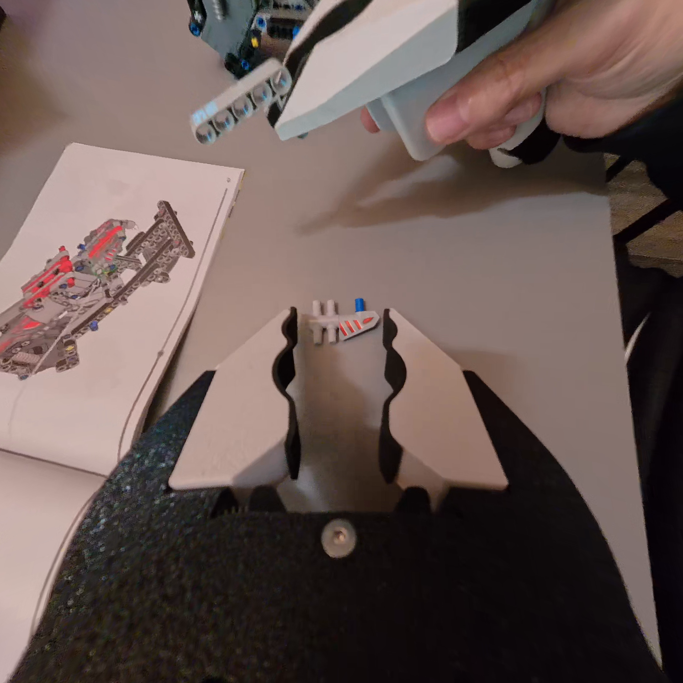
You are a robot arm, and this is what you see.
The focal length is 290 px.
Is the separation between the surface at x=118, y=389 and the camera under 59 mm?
nope

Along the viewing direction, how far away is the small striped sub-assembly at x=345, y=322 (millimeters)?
156

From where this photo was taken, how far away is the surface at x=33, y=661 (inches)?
1.6

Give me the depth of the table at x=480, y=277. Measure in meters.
0.169

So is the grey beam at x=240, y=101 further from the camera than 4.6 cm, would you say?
yep

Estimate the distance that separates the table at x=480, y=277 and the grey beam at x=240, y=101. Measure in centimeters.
14.4

